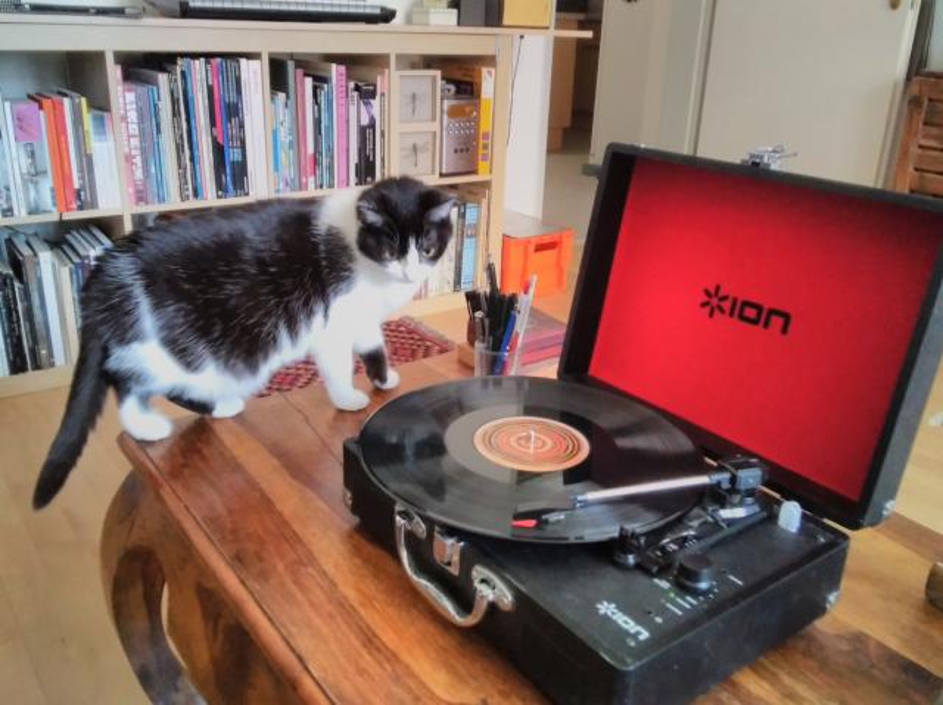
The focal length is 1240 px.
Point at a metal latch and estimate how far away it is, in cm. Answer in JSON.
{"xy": [768, 156], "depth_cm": 113.8}
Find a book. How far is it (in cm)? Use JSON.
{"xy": [125, 139], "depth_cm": 214.6}
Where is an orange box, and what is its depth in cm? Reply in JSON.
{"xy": [534, 255], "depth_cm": 272.6}
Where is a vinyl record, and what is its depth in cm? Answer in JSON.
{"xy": [525, 456], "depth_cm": 111.4}
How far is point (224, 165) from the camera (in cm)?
227.4
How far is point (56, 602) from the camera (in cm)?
163.6
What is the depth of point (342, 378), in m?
1.322
